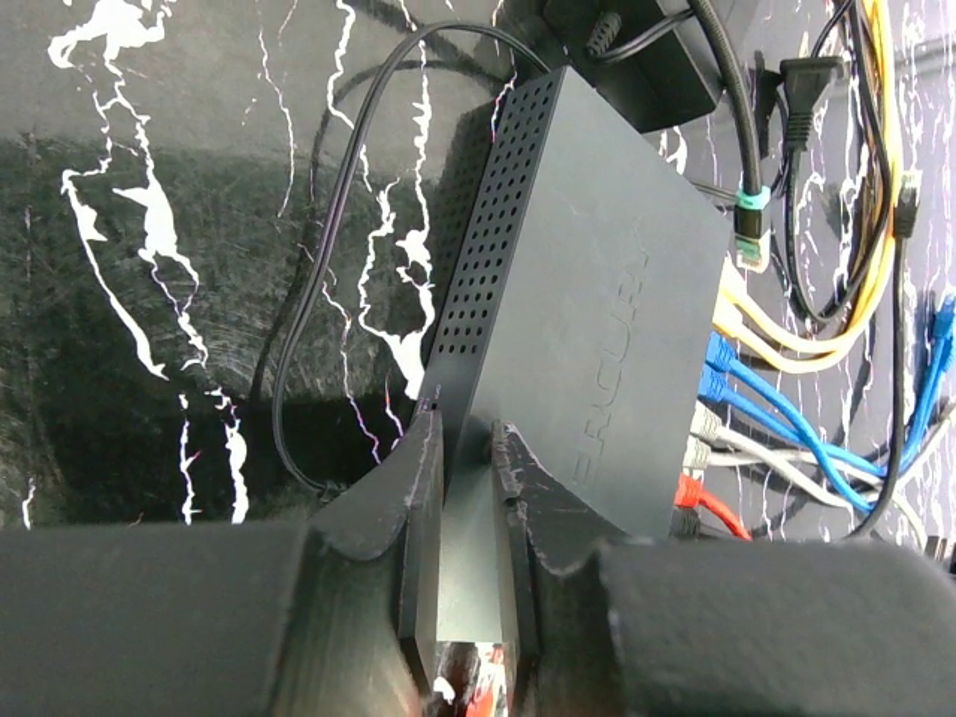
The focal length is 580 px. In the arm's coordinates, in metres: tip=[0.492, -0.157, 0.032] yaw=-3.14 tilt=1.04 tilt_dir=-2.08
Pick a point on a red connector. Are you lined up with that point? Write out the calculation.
Red connector: at (692, 493)
Going straight down, the gripper lands at: (472, 439)
Offset right in the picture ≈ 0.124 m
Offset up in the picture ≈ -0.033 m
Picture right, in the arm's axes = (cos(yaw), sin(yaw)) = (cos(-3.14), sin(-3.14)) = (-1.000, -0.002)
Picture up, in the arm's axes = (-sin(yaw), cos(yaw)) = (0.002, -1.000)
Move = offset right · picture right + offset up · picture up = 0.124 · (-1.000, -0.002) + (-0.033) · (0.002, -1.000) = (-0.124, 0.033) m
Goal = tip + move = (0.492, -0.157) + (-0.124, 0.033) = (0.368, -0.124) m
Distance to move = √((-0.124)² + 0.033²) = 0.128 m
Lined up (within 0.02 m)? 0.128 ≥ 0.02, so no
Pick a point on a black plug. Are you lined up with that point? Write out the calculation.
Black plug: at (808, 75)
Going straight down, the gripper lands at: (472, 439)
Offset right in the picture ≈ 0.221 m
Offset up in the picture ≈ 0.166 m
Picture right, in the arm's axes = (cos(yaw), sin(yaw)) = (cos(-3.14), sin(-3.14)) = (-1.000, -0.002)
Picture up, in the arm's axes = (-sin(yaw), cos(yaw)) = (0.002, -1.000)
Move = offset right · picture right + offset up · picture up = 0.221 · (-1.000, -0.002) + 0.166 · (0.002, -1.000) = (-0.221, -0.166) m
Goal = tip + move = (0.492, -0.157) + (-0.221, -0.166) = (0.271, -0.323) m
Distance to move = √((-0.221)² + (-0.166)²) = 0.276 m
Lined up (within 0.02 m)? 0.276 ≥ 0.02, so no
